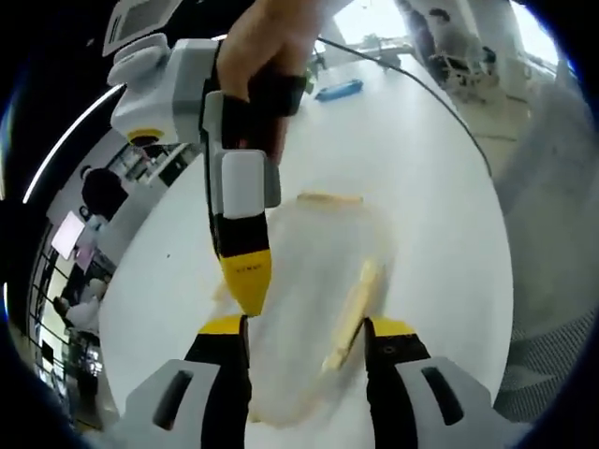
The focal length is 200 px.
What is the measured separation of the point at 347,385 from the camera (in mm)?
122

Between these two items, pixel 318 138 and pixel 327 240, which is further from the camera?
pixel 318 138

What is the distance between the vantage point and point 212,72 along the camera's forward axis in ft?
0.246

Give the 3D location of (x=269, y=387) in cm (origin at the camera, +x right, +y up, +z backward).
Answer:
(-3.5, -15.9, -14.3)

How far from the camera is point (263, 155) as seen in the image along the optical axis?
0.084m

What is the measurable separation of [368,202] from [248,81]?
19.5 centimetres

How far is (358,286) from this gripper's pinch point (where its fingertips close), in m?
0.075

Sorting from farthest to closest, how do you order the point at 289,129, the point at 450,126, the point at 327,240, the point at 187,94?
1. the point at 289,129
2. the point at 450,126
3. the point at 327,240
4. the point at 187,94

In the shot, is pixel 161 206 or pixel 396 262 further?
pixel 161 206

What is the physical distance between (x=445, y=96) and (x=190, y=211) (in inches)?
30.04

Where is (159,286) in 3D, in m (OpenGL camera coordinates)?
(-0.316, -0.135, -0.330)

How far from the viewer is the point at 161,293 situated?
1.026 feet

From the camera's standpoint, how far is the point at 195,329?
0.222 m

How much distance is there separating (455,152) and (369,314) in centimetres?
26.3

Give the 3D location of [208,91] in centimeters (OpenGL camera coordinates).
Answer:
(-5.0, 6.9, -7.7)

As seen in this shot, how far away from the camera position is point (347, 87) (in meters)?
0.556

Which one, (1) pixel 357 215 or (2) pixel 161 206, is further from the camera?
(2) pixel 161 206

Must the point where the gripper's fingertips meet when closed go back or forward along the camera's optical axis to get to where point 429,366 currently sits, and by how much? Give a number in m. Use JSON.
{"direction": "back", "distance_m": 0.078}

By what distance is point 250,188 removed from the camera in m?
0.083

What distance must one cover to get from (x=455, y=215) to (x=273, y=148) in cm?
19.6

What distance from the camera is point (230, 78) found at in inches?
3.08

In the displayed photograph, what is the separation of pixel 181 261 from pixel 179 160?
3654 mm

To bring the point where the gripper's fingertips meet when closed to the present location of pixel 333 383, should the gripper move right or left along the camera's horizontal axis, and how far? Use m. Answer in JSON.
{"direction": "right", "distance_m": 0.027}

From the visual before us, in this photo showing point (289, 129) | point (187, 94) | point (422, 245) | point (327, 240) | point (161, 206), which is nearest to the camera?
point (187, 94)

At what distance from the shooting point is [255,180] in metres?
0.083

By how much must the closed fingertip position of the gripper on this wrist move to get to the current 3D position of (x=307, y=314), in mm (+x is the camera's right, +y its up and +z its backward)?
(5, -39, -58)

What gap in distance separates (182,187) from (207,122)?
2.537ft
